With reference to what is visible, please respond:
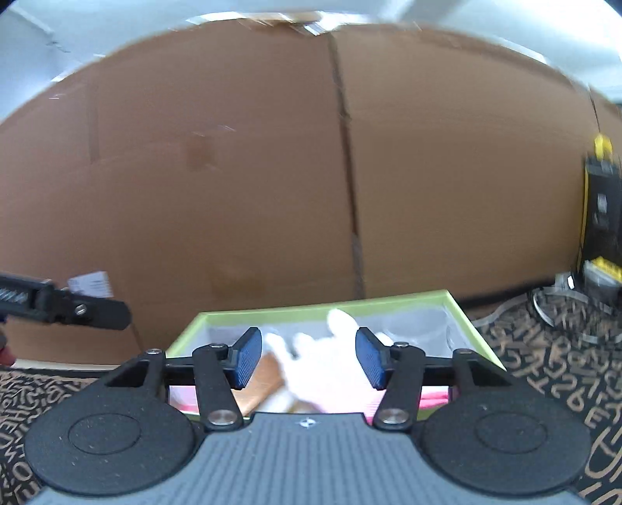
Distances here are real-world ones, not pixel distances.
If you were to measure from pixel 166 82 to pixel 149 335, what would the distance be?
32.0cm

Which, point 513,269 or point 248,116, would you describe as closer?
point 248,116

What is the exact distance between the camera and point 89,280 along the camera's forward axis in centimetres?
29.9

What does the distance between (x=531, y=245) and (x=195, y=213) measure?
52.5 cm

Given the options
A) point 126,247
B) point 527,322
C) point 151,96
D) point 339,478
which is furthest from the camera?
point 527,322

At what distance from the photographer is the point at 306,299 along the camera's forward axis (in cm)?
36.0

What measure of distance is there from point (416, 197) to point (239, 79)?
0.259 meters

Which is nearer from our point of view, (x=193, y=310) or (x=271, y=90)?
(x=271, y=90)

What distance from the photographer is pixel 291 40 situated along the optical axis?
270 millimetres

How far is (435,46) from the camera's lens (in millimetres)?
293

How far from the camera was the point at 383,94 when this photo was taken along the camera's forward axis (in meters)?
0.304

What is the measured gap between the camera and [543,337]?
0.308 metres

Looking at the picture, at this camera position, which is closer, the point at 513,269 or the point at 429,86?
the point at 429,86

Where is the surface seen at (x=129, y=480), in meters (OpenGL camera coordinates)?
(-0.033, -0.039, -0.033)

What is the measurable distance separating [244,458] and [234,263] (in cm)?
29.9

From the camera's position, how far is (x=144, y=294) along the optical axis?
0.319 meters

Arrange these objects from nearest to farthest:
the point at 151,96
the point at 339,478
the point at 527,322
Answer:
the point at 339,478 → the point at 151,96 → the point at 527,322

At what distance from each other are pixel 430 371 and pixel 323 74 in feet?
1.087

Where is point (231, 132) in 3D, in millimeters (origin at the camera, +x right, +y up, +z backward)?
(-88, 146, -291)

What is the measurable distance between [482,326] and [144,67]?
0.582 metres

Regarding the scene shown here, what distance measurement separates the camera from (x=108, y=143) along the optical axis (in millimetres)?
262

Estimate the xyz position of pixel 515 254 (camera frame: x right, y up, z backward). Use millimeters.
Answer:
(342, 14, -394)

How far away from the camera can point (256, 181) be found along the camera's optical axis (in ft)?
1.022
